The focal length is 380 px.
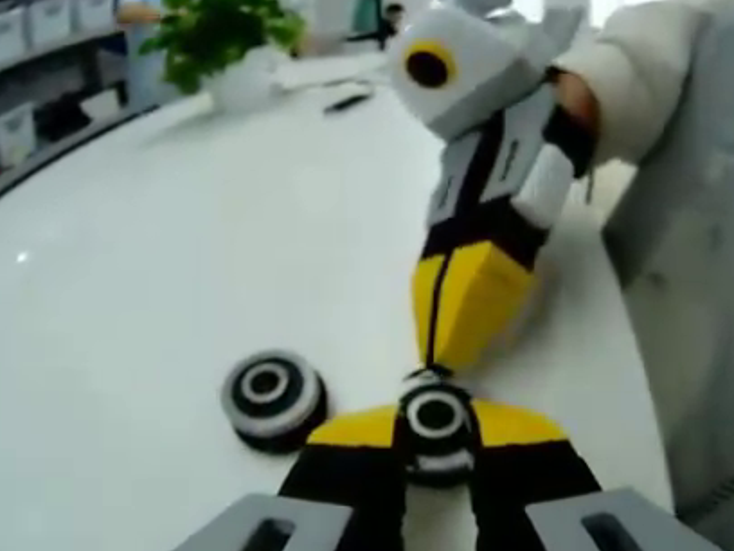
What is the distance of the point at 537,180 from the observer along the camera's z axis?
5.17 inches

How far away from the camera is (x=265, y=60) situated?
0.694 m

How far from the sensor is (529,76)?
14.8 cm

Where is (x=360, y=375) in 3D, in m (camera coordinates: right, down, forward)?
(-0.004, 0.045, 0.168)

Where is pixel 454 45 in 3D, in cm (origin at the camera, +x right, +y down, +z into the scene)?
(3.7, -10.4, 14.9)

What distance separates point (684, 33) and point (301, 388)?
30.6 cm

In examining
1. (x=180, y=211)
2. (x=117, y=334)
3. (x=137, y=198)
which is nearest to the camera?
(x=117, y=334)

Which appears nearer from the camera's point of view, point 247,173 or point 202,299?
point 202,299

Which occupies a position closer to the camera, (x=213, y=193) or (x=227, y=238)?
(x=227, y=238)

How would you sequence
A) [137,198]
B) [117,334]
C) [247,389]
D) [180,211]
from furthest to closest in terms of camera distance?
[137,198] → [180,211] → [117,334] → [247,389]

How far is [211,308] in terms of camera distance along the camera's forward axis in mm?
217

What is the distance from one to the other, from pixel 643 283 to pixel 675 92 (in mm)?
128

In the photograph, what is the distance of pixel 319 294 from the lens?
0.709 feet

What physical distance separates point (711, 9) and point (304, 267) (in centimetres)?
33.8

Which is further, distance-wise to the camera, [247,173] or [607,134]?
[247,173]

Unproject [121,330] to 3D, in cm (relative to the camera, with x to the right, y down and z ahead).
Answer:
(-15.9, 3.9, 20.9)

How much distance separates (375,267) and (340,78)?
0.864m

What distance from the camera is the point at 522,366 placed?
0.513 feet

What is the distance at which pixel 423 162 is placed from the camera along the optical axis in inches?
14.07

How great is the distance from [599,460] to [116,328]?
268 millimetres

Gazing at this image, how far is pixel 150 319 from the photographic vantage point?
21.5cm

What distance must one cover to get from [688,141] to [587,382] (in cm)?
16.9

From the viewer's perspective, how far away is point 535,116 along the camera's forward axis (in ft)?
0.475
